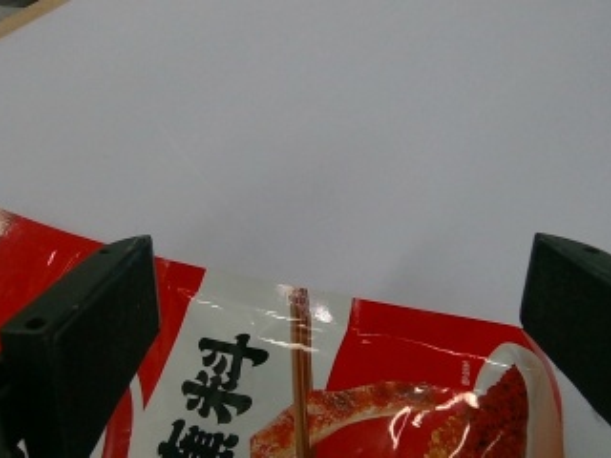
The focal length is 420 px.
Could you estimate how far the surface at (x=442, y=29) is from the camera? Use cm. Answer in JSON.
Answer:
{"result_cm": 22.9}
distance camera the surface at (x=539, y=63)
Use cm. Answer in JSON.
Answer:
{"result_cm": 20.2}
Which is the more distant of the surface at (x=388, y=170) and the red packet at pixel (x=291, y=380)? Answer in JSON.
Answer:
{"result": "surface at (x=388, y=170)"}
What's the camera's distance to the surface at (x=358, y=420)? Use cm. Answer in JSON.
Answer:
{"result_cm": 11.2}
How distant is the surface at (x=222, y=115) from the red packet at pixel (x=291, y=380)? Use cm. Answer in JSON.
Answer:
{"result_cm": 14.5}
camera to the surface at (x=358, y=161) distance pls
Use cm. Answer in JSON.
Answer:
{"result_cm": 18.4}
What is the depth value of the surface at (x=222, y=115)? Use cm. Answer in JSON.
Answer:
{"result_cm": 21.5}
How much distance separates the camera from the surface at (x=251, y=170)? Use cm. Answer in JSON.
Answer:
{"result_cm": 19.0}
